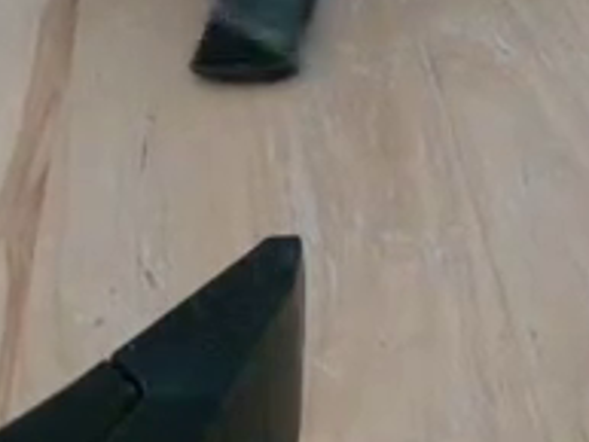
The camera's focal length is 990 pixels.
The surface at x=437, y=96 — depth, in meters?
~0.231 m.
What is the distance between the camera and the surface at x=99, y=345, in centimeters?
~19.4 cm.
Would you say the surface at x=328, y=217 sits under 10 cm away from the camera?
No.
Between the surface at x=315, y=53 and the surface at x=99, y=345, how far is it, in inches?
~3.8 in.
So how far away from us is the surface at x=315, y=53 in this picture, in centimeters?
~25.1 cm.
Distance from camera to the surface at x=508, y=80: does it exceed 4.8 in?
Yes.
